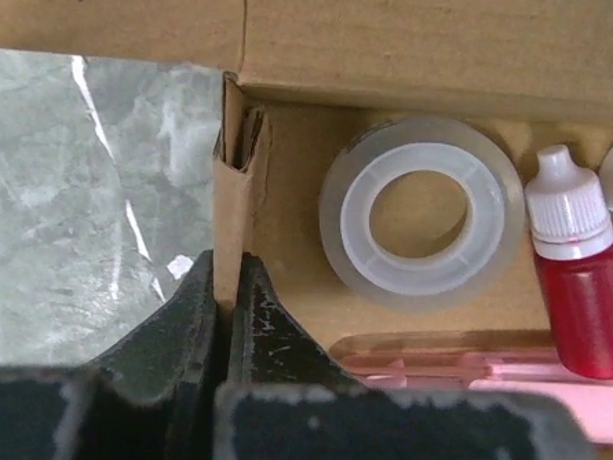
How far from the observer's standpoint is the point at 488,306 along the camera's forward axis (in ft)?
0.541

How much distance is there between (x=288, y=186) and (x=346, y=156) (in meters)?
0.017

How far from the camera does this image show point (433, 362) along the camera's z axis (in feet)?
0.545

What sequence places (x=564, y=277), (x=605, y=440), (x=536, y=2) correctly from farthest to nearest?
(x=605, y=440), (x=564, y=277), (x=536, y=2)

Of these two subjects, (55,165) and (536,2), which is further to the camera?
(55,165)

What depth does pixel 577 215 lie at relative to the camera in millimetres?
141

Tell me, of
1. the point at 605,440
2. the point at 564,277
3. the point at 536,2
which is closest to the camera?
the point at 536,2

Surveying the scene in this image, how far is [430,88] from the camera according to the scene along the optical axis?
9.0 centimetres

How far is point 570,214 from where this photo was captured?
0.141 metres

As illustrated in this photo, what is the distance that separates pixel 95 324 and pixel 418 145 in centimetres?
10.4

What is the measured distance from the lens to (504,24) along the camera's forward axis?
3.37 inches

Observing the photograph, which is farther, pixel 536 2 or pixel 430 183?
pixel 430 183

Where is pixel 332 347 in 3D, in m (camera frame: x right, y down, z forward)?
(0.007, 0.033, 0.170)

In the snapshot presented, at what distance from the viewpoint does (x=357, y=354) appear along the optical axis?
168 mm

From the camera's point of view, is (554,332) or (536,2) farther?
(554,332)

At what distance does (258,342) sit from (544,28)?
0.062 metres

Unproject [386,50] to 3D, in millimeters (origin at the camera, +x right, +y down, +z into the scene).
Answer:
(12, -26, 87)

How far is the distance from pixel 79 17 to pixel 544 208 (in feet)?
0.360

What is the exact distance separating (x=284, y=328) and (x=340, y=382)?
0.020m

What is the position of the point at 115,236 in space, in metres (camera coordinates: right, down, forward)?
(-0.053, 0.002, 0.160)

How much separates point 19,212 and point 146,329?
85mm

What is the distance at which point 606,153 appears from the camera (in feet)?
0.480

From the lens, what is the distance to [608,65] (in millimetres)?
89
